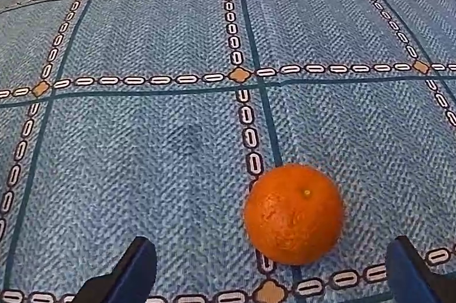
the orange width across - 38 mm
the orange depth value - 125 mm
